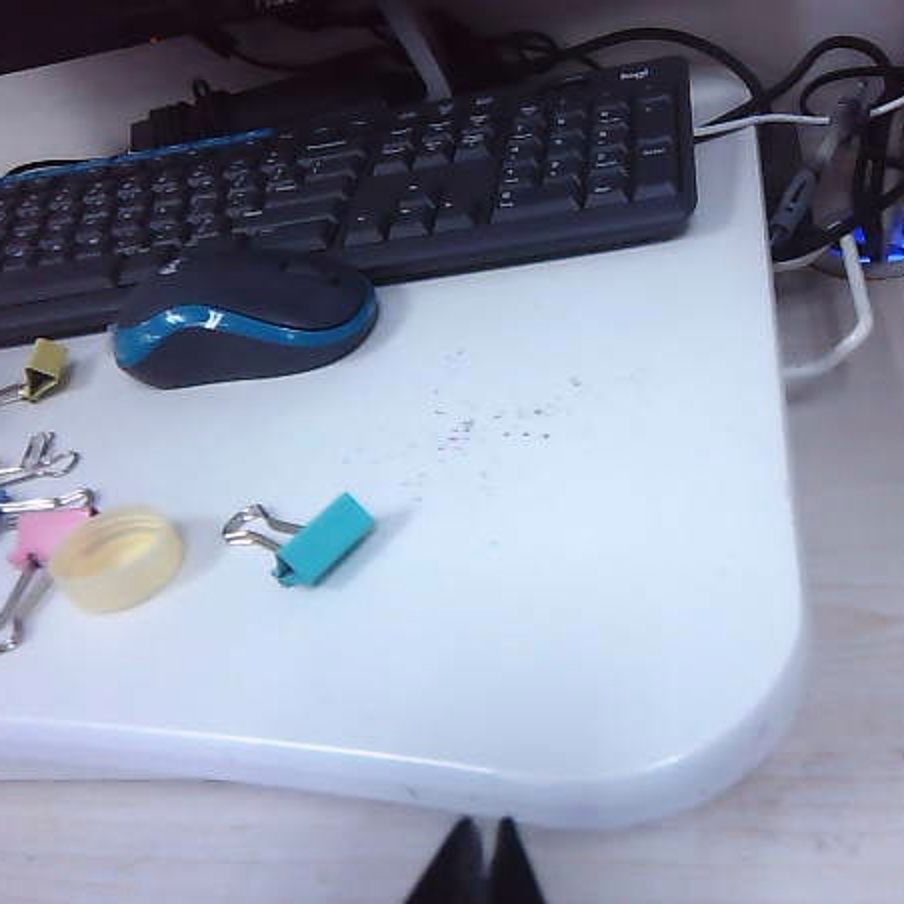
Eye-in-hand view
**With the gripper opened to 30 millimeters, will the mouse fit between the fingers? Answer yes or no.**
No

